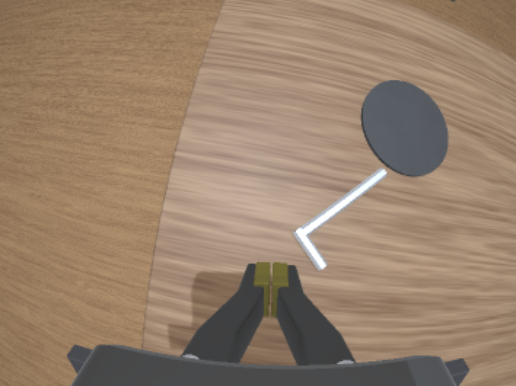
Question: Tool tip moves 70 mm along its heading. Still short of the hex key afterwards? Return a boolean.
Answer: true

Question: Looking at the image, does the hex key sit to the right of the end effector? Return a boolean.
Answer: true

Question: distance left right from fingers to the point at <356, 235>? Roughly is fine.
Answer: right by 63 mm

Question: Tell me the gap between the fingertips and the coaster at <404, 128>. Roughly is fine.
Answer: 179 mm

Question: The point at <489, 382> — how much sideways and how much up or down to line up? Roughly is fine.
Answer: right by 238 mm, down by 187 mm

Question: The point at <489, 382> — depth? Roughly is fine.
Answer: 194 mm

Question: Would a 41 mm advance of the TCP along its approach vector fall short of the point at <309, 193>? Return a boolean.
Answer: true

